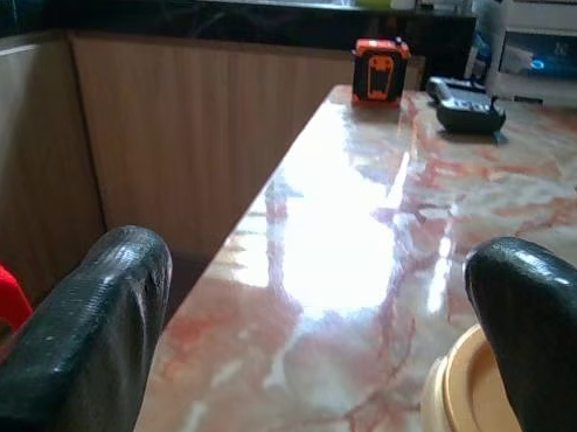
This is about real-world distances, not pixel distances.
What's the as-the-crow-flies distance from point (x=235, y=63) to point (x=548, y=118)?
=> 74.2 cm
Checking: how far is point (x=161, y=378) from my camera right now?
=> 25.5 cm
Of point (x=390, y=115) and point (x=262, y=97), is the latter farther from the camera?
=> yes
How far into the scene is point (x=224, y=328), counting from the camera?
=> 29.2 cm
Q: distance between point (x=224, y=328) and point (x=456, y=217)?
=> 24.8 cm
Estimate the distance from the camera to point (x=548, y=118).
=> 73.9 cm
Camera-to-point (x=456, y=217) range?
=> 43.1 cm
